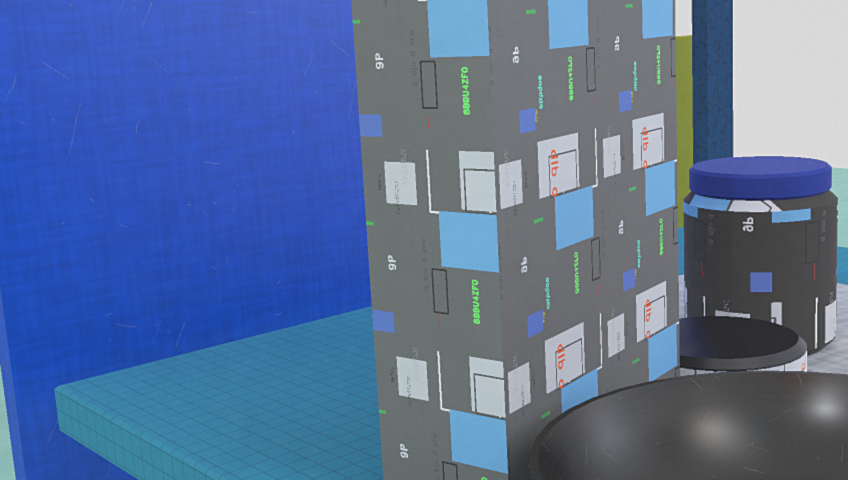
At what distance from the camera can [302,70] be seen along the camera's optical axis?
80.6 cm

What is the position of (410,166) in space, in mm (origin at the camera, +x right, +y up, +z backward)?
(-5, 28, -425)

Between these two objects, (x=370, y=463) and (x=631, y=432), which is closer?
(x=631, y=432)

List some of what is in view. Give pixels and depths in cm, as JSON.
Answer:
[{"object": "jar", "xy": [763, 243], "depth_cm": 62.3}]

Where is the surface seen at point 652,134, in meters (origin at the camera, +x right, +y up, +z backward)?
(0.102, 0.047, -0.501)

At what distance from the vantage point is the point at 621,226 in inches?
19.03

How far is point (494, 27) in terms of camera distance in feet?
1.297

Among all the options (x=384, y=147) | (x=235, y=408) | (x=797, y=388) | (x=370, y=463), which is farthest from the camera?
(x=235, y=408)

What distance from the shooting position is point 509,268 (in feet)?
1.360

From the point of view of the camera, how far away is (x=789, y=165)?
64.7 cm

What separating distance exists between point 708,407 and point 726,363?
2.94 inches

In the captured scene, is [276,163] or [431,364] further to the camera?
[276,163]

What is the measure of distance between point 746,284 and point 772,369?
0.102 meters

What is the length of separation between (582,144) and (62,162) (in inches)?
15.05

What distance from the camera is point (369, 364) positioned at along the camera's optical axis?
0.677 metres

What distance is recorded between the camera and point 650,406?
1.511 ft

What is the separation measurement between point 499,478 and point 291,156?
1.404 feet

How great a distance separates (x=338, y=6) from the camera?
0.819 m
